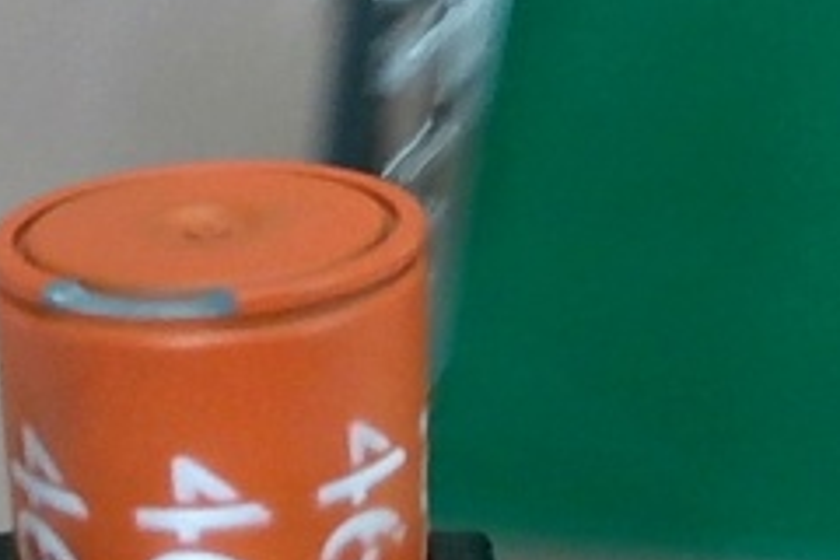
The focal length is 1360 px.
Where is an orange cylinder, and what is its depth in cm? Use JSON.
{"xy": [208, 323], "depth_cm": 11.6}
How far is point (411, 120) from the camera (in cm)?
26.8
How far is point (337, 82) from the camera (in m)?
0.273
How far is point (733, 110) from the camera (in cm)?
25.0
